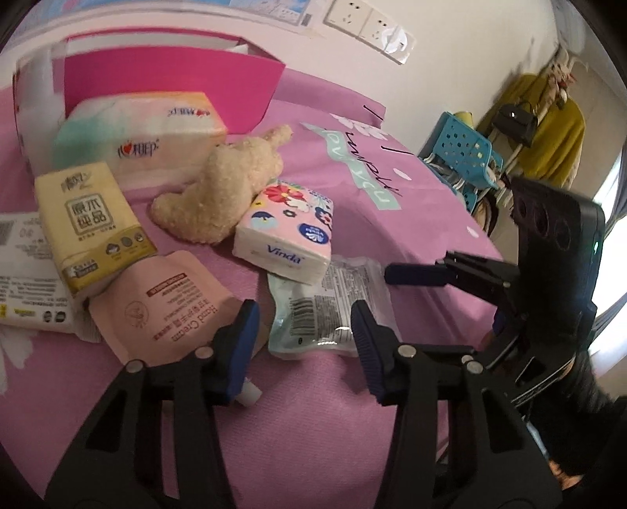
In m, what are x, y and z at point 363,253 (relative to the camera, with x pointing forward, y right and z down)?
(0.194, 0.049, 0.006)

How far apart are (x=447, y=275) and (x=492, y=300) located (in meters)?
0.043

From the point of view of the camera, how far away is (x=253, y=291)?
5.32 inches

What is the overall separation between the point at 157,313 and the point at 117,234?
43mm

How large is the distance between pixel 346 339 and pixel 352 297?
29 millimetres

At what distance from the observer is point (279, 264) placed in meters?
0.130

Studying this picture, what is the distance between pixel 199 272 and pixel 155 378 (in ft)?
0.197

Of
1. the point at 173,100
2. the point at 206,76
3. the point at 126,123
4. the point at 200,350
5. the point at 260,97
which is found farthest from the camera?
the point at 260,97

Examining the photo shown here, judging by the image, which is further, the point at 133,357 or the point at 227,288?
the point at 227,288

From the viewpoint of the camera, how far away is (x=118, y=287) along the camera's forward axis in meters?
0.085

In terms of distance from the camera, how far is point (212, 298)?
0.360ft

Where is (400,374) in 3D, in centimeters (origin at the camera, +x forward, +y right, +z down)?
(6.8, 3.2, 4.3)

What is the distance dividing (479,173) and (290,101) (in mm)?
652

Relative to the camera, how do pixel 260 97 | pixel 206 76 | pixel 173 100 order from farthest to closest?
pixel 260 97 → pixel 206 76 → pixel 173 100

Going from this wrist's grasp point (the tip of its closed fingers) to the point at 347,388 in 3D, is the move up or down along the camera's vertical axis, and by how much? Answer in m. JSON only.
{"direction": "down", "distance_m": 0.045}

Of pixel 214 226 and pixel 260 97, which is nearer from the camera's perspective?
pixel 214 226

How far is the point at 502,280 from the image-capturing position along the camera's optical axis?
132mm

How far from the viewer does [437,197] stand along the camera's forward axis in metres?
0.363

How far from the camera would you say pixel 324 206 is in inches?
6.50

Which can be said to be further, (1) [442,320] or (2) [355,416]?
(1) [442,320]

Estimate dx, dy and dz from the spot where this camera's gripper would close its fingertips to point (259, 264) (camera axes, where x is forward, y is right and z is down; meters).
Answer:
(0.002, -0.025, -0.025)

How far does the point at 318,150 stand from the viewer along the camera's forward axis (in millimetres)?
280

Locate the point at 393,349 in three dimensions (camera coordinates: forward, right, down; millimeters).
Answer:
(79, 33, 38)

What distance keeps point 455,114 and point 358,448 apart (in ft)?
3.038

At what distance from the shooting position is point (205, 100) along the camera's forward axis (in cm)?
16.4

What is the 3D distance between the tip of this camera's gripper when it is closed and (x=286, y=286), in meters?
0.016

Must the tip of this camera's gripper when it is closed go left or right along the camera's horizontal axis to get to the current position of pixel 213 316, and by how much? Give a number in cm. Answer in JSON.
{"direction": "left", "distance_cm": 4.3}
